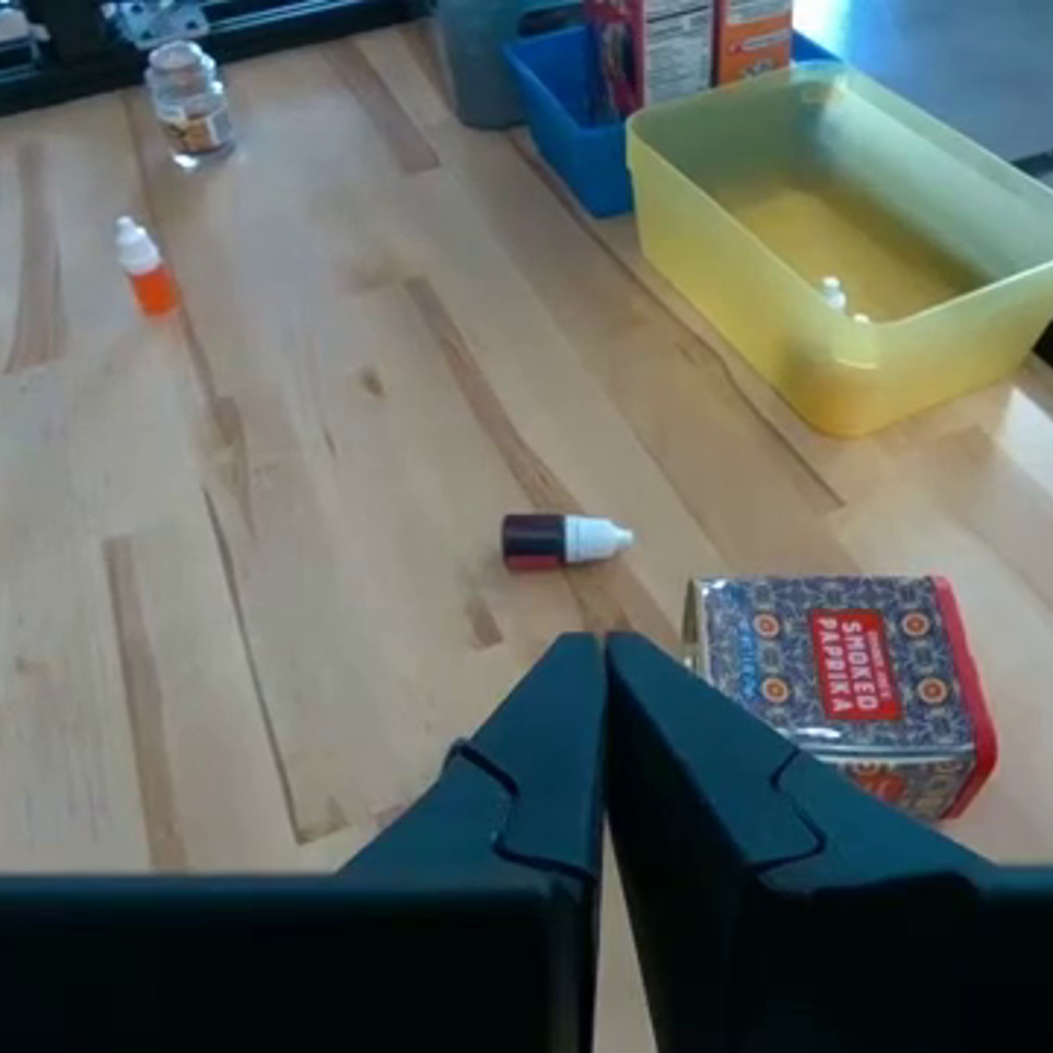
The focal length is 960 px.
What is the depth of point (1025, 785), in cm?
29.8
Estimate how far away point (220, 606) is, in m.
0.361
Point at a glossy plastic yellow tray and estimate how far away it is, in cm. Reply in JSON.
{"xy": [808, 185], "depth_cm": 50.4}
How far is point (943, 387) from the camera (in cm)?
39.8
